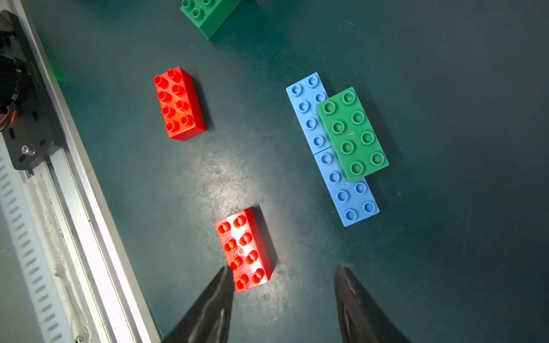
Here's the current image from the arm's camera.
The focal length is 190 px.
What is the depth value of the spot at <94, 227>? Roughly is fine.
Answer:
Approx. 23cm.
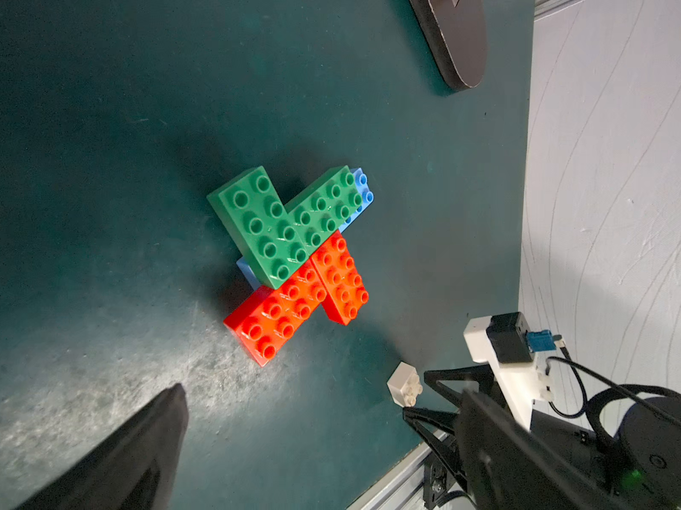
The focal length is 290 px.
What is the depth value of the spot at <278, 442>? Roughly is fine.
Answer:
Approx. 23cm.
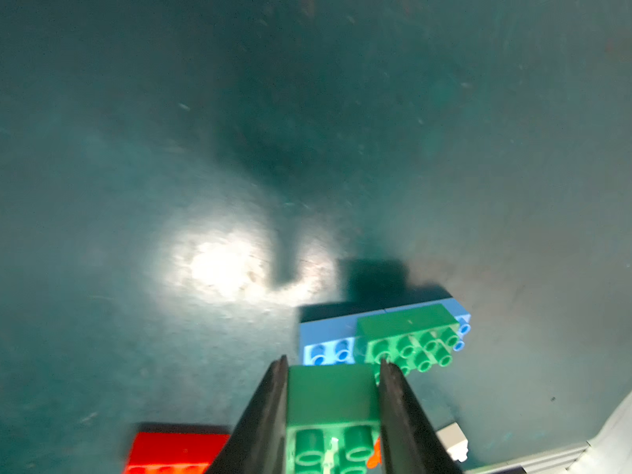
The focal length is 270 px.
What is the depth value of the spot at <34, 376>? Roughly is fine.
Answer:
Approx. 15cm.
